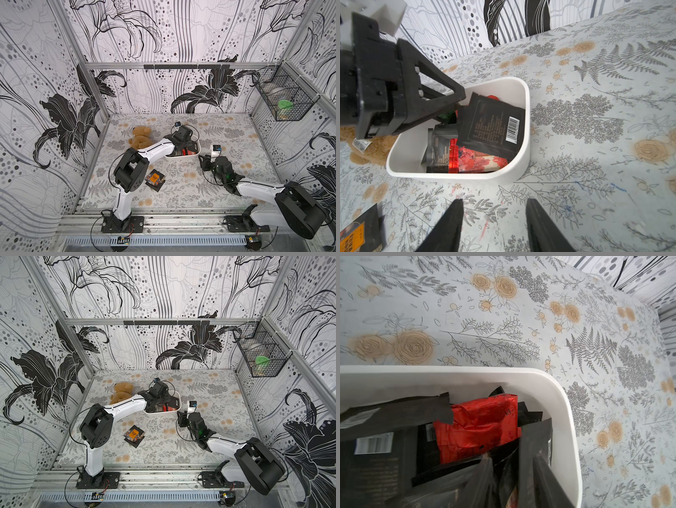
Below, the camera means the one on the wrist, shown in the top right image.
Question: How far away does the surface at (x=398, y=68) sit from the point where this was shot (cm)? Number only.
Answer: 10.9

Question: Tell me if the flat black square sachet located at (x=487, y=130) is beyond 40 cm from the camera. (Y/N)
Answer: N

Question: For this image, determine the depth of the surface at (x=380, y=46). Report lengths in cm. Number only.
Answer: 10.4

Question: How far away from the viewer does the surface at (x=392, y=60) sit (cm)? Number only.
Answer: 10.7

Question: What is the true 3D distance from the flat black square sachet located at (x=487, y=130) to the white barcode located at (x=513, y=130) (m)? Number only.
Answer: 0.036

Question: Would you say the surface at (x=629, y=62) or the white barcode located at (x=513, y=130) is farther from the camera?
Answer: surface at (x=629, y=62)

